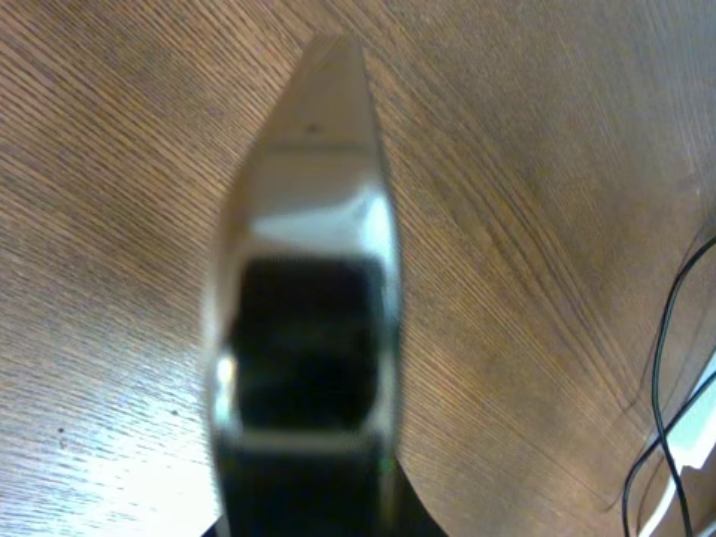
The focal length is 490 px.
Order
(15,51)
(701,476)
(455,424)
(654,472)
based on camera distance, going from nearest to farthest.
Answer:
(15,51) → (455,424) → (654,472) → (701,476)

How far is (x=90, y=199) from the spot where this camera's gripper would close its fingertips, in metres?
0.112

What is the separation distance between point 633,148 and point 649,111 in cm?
2.7

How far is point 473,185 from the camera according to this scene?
248 mm

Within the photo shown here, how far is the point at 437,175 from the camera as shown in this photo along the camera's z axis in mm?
232

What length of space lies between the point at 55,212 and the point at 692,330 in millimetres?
534

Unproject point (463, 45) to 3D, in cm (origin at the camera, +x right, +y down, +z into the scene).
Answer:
(4.7, -10.1, 22.1)

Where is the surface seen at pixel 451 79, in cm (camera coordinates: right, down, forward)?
(4.2, -8.6, 22.2)

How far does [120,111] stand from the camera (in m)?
0.149

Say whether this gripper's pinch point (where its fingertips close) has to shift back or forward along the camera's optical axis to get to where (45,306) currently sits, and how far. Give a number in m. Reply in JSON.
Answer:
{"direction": "forward", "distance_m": 0.055}

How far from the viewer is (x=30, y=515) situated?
0.164 metres

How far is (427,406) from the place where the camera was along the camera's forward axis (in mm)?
271

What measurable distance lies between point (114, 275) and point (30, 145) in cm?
4.7

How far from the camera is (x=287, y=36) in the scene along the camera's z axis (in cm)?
17.4

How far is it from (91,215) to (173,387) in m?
0.071

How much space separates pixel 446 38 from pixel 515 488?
0.307m

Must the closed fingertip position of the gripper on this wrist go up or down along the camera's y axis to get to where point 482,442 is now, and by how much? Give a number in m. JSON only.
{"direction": "down", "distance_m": 0.078}

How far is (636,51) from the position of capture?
0.301 m

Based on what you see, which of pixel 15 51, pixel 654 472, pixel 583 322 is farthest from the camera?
pixel 654 472

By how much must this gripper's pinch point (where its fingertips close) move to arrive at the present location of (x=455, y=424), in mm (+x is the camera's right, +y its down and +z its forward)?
(63, 59, 196)

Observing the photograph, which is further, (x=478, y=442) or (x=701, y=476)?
(x=701, y=476)

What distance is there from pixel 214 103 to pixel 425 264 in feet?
0.414

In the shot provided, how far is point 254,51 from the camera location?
16.8 centimetres

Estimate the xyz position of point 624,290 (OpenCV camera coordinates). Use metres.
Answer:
(0.200, 0.016, 0.370)

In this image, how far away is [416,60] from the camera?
0.685 ft

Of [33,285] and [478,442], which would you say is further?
[478,442]
